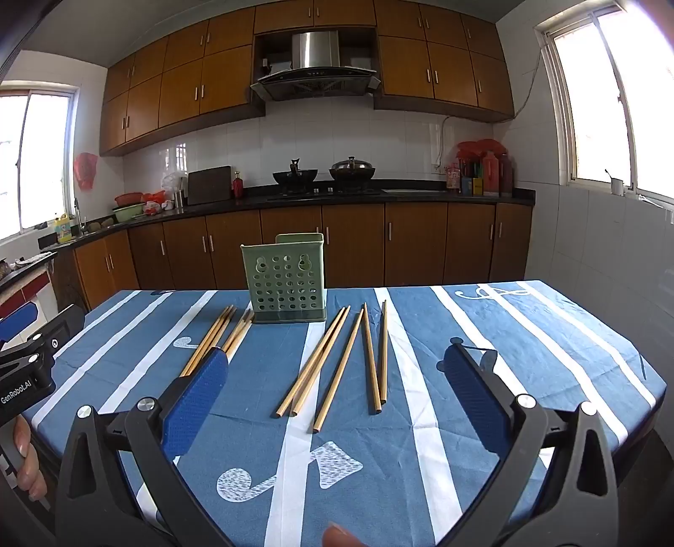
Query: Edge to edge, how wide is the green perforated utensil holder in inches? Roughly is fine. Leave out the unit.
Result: 5
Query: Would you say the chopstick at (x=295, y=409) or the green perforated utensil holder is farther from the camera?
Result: green perforated utensil holder
